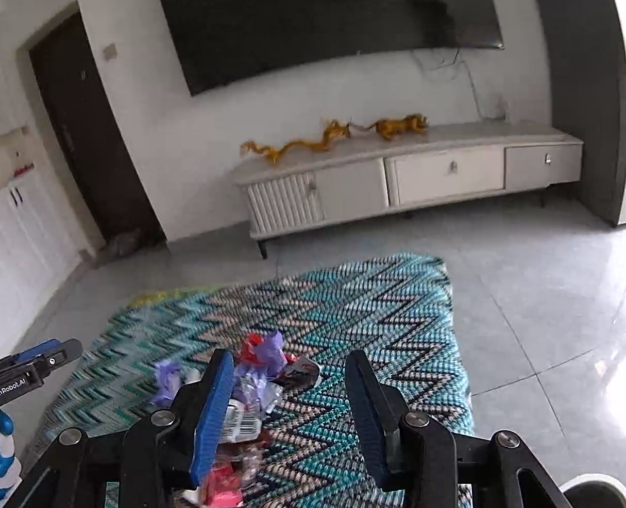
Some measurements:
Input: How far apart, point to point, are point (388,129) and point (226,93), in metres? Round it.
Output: About 0.75m
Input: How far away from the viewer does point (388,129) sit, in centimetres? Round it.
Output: About 131cm
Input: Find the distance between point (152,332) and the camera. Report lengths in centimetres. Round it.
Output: About 46cm
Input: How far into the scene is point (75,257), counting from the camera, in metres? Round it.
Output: About 2.11m
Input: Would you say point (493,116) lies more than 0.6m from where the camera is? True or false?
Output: True
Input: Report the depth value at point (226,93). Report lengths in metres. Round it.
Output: About 1.30m
